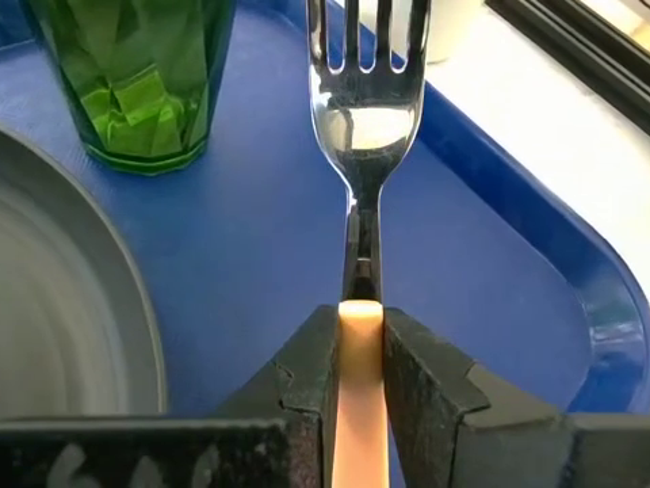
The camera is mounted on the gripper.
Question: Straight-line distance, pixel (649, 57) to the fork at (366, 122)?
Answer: 14.6 inches

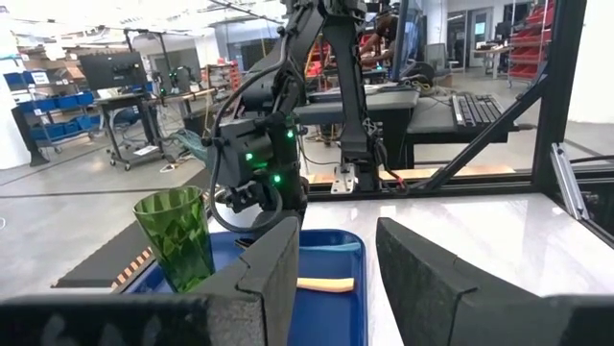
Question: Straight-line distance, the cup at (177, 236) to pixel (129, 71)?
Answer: 172.0 inches

